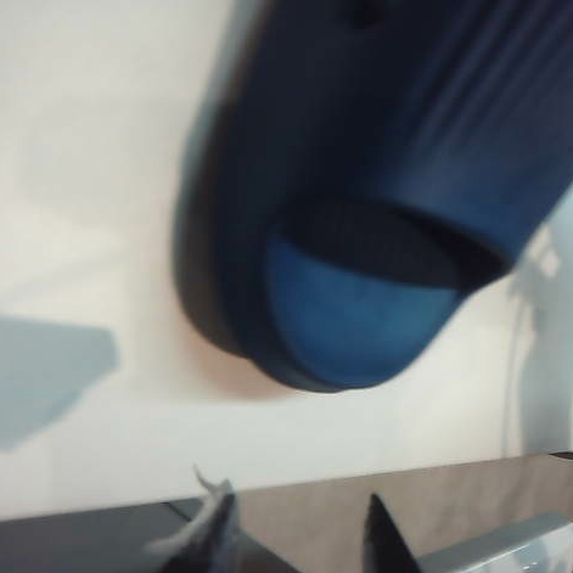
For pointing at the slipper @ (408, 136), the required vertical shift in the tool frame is up.
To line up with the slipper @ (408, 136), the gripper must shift right.
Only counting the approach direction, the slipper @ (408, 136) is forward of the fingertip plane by 0.06 metres.
